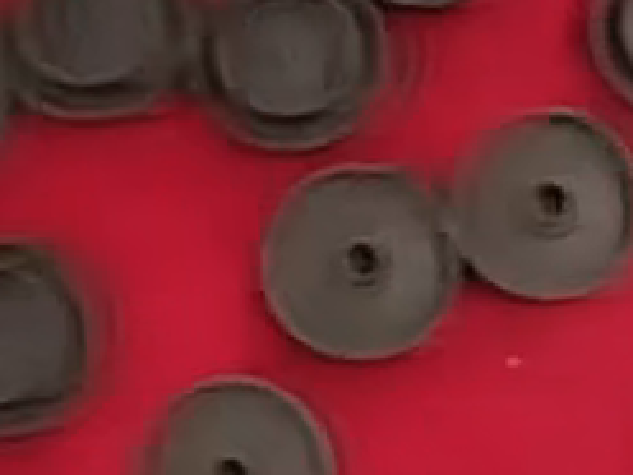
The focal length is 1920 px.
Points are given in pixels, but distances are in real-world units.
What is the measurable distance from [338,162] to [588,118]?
45mm

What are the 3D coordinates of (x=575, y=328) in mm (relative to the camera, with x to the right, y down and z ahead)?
(45, 16, 335)

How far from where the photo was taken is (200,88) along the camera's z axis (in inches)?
13.33

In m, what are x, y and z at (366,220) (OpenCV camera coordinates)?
(0.009, -0.003, 0.336)

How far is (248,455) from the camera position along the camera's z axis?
32.9 cm

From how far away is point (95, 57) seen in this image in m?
0.339

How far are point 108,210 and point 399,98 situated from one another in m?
0.054

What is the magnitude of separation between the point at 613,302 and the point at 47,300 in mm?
97

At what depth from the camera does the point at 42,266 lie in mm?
333

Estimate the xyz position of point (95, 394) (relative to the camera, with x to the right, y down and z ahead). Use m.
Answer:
(-0.037, 0.027, 0.331)

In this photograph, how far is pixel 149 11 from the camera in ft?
1.114

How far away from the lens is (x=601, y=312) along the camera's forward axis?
33.5 centimetres

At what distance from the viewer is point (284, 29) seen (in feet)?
1.114

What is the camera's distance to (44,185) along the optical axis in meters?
0.336

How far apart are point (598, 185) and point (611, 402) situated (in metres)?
0.039

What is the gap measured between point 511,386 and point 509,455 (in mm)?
12

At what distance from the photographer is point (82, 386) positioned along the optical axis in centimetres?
33.1
